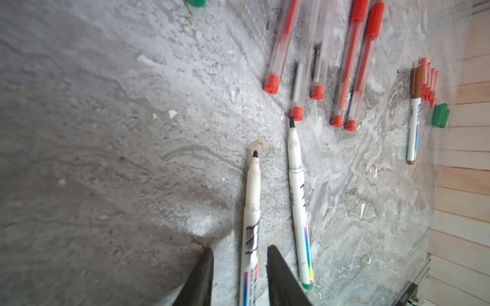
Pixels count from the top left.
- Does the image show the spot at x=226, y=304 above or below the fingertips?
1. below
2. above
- 1
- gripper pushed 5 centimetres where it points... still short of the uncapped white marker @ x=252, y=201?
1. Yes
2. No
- 2
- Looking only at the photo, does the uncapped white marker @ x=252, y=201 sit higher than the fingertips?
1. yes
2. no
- 1
